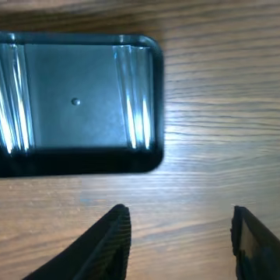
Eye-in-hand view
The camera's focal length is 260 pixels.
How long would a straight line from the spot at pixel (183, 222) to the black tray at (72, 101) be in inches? 8.0 inches
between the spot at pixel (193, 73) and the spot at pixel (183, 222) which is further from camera the spot at pixel (183, 222)
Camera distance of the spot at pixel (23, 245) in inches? 13.8 inches
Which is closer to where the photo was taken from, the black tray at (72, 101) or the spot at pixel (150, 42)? the spot at pixel (150, 42)
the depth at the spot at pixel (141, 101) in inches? 10.9 inches
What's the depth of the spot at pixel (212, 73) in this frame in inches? 10.5 inches
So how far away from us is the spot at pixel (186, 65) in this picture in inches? 10.5 inches
